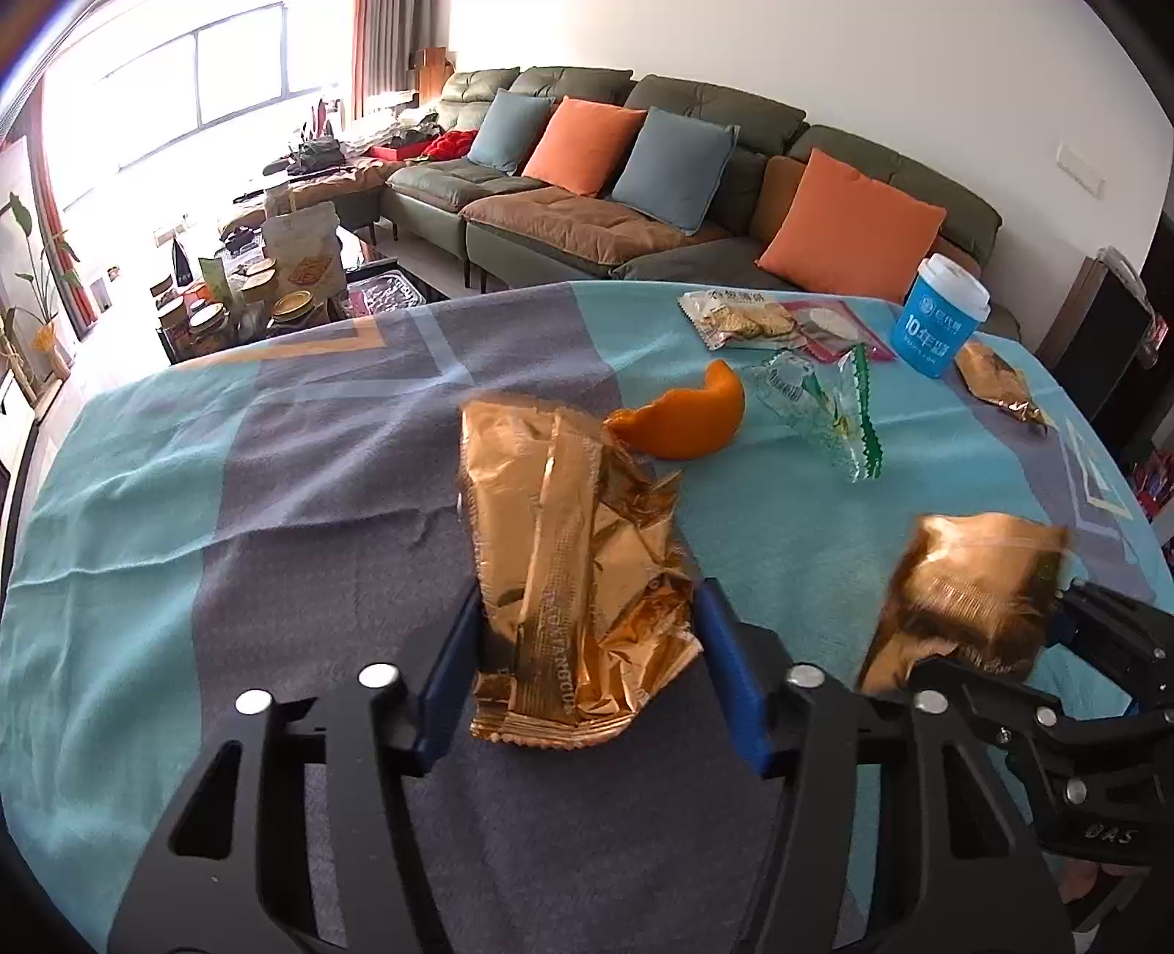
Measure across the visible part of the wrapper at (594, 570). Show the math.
Real size ≈ 5.0 cm
Edge pixels: (478, 575), (681, 567)
Apparent size = √((681 − 478)² + (575 − 567)²) = 203 px
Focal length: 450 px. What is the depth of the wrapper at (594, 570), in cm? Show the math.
Distance from the camera = focal length × real size / apparent size = 450 × 5.0 / 203 = 11.1 cm
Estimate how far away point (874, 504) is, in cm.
16.3
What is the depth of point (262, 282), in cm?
58.7
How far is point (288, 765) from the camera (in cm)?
5.3
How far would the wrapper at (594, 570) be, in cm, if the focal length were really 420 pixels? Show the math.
Distance from the camera = focal length × real size / apparent size = 420 × 5.0 / 203 = 10.3 cm
